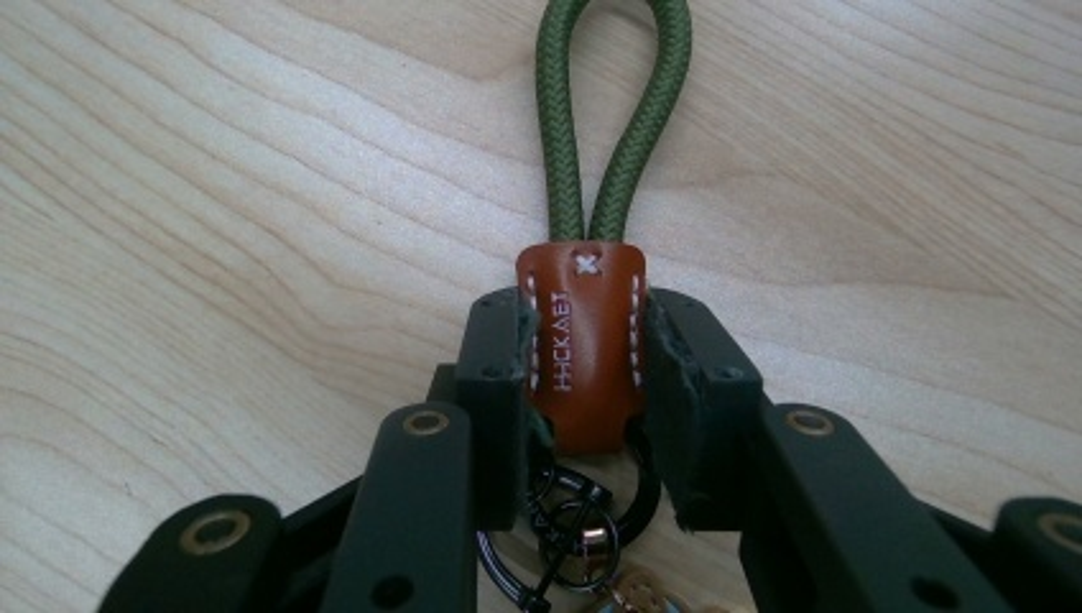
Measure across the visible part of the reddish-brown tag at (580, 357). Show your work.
True size: about 3.3 cm
Endpoints: (580, 243), (580, 453)
Size in the image = 453 - 243 = 210 px
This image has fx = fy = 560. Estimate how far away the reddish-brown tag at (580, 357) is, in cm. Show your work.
Distance = focal length * true size / size in the image = 560 * 3.3 / 210 = 8.8 cm
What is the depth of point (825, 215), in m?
0.12
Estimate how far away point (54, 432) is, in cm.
11.0
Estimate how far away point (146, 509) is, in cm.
10.7
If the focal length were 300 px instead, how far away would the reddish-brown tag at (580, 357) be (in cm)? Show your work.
Distance = focal length * true size / size in the image = 300 * 3.3 / 210 = 4.7 cm
